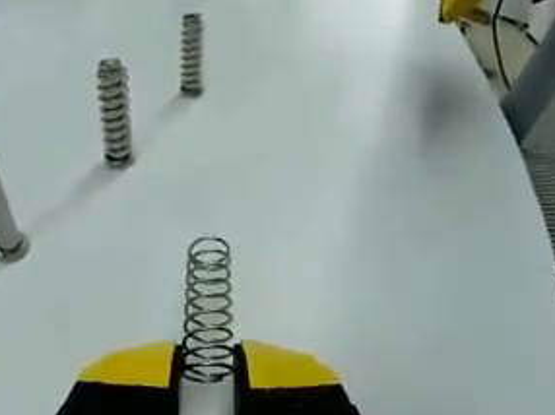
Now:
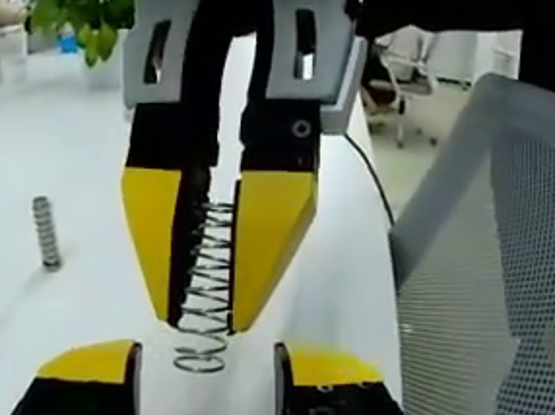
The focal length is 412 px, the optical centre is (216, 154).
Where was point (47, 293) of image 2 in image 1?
[192, 115]
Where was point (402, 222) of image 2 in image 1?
[516, 89]
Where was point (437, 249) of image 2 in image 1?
[550, 118]
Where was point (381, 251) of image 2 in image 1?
[499, 118]
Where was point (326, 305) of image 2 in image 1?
[468, 145]
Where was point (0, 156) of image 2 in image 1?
[99, 14]
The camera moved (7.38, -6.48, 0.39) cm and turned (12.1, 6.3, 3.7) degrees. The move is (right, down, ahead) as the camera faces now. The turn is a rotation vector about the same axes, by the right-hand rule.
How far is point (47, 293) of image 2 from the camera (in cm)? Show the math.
Same point in image 1: (192, 115)
Lens distortion: too large to triangulate
Depth: about 26.0 cm
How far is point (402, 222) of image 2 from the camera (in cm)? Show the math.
Same point in image 1: (516, 89)
Lens distortion: too large to triangulate
Depth: about 34.2 cm
